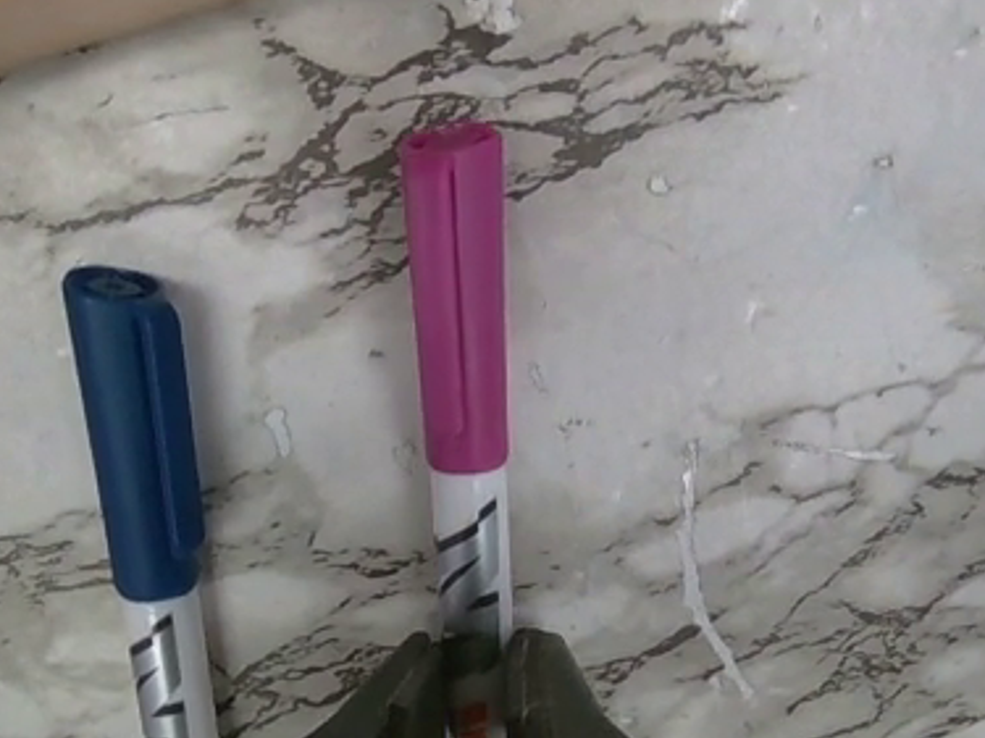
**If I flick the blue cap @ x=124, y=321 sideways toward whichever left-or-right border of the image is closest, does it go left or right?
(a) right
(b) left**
b

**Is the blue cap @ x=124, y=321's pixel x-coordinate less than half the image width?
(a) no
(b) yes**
b

